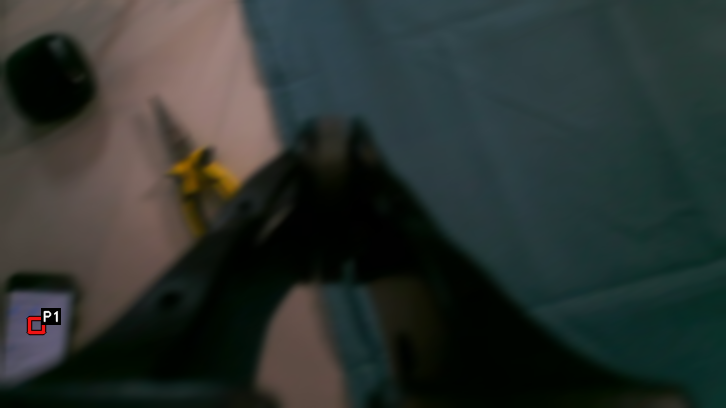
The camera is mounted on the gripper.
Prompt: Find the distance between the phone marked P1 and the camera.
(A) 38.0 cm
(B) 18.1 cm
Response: A

